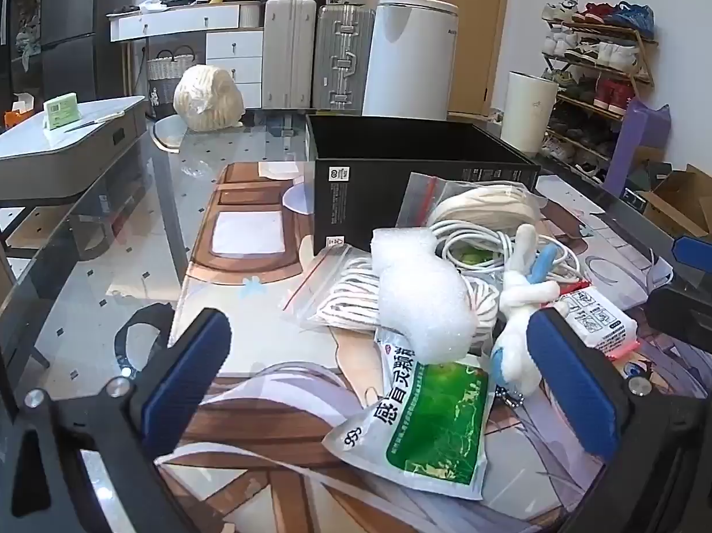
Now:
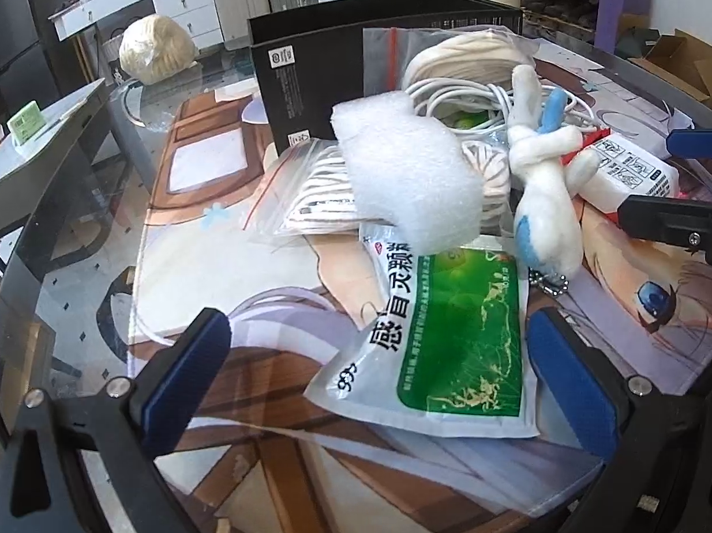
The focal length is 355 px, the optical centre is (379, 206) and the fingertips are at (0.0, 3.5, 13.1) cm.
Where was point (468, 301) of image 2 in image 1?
[447, 400]
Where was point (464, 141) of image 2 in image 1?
[468, 278]
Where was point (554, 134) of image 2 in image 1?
[538, 286]
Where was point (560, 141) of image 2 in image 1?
[541, 292]
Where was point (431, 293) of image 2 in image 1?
[422, 389]
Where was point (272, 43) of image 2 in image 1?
[333, 161]
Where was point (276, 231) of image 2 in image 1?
[309, 318]
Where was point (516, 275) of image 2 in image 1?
[486, 387]
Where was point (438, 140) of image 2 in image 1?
[451, 284]
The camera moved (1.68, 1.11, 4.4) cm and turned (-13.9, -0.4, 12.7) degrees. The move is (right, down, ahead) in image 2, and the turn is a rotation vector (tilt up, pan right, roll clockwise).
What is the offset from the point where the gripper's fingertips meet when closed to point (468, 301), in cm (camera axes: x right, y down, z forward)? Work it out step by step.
Match in image 1: (447, 400)
Lens distortion: too large to triangulate
Depth ≈ 11.5 cm
Right of the camera ≈ 3.0 cm
Down from the camera ≈ 3.2 cm
From the fingertips = (right, down, depth) - fingertips = (3.0, 3.2, 11.5) - (0.0, 3.5, 13.1) = (3.0, -0.3, -1.6) cm
Between the fingers? maybe
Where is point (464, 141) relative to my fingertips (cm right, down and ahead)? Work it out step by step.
Match in image 1: (468, 278)
Lens distortion: too large to triangulate
Depth ≈ 16.6 cm
Right of the camera ≈ 4.1 cm
Down from the camera ≈ -3.2 cm
From the fingertips = (right, down, depth) - fingertips = (4.1, -3.2, 16.6) - (0.0, 3.5, 13.1) = (4.1, -6.7, 3.5) cm
Between the fingers? no
